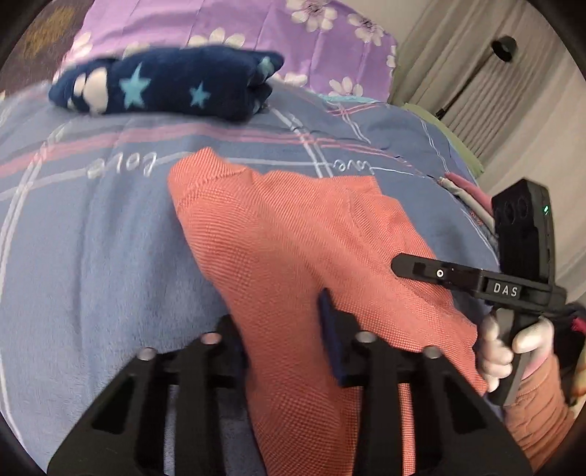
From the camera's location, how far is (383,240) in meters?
0.16

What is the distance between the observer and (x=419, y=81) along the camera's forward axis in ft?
3.17

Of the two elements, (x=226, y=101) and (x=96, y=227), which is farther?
(x=226, y=101)

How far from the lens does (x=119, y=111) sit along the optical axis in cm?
19.1

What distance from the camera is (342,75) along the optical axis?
792 millimetres

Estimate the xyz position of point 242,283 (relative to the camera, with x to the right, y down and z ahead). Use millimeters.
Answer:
(-20, 19, 93)

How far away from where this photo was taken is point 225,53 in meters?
0.18

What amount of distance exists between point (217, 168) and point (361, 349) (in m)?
0.11

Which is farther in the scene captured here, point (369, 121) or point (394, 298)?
point (369, 121)

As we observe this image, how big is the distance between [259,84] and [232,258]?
0.909 ft

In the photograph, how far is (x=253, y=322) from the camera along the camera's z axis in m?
0.09

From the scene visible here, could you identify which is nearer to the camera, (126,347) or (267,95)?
(126,347)

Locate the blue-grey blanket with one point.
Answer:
[91, 238]

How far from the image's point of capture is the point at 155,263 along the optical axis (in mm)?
111

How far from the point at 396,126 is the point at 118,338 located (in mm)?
780

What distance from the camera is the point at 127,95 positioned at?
0.18m

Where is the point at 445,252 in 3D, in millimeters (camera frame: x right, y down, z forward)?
(192, 18, 231)

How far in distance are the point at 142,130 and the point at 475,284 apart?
309mm
